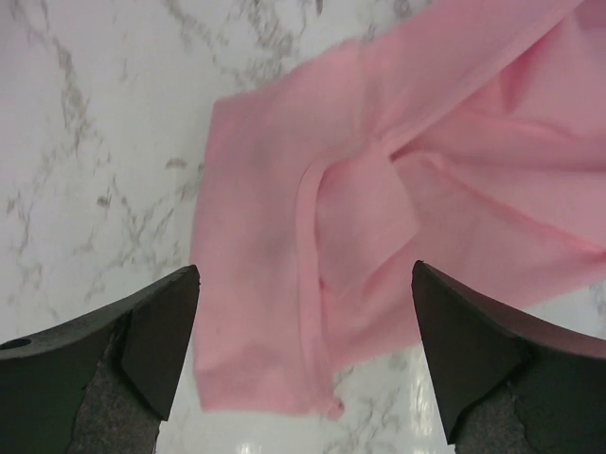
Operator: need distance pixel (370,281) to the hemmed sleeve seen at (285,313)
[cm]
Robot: 6.3cm
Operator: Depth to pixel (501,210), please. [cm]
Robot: 26.0cm
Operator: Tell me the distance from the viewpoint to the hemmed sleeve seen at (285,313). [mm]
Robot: 252mm
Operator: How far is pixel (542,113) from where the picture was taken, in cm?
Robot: 26.1cm
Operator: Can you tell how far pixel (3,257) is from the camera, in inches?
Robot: 10.8in
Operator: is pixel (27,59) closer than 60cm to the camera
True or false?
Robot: True
